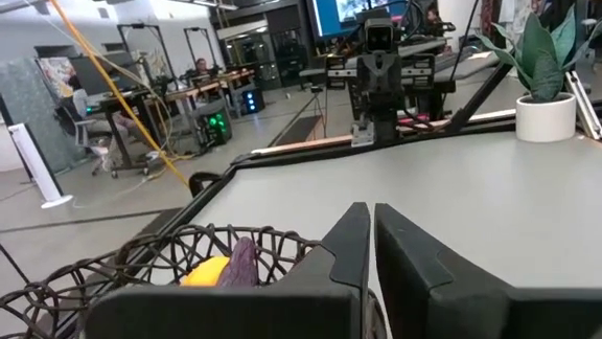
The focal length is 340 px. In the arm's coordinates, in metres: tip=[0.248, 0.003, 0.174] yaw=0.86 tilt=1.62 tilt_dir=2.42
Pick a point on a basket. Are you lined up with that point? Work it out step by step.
Basket: pixel (47, 307)
Spot straight below the gripper: below the picture
Error right in the picture ≈ -0.251 m
Error up in the picture ≈ 0.111 m
Picture right, in the arm's axes = (cos(yaw), sin(yaw)) = (cos(0.86), sin(0.86)) = (0.652, 0.758)
Picture up, in the arm's axes = (-sin(yaw), cos(yaw)) = (-0.758, 0.652)
Move = error right × picture right + error up × picture up = -0.251 × (0.652, 0.758) + 0.111 × (-0.758, 0.652) = (-0.248, -0.118) m
Goal = tip + move = (0.248, 0.003) + (-0.248, -0.118) = (0.000, -0.115) m
Length of the move = √((-0.248)² + (-0.118)²) = 0.275 m
Lined up (within 0.02 m)? 0.275 ≥ 0.02, so no
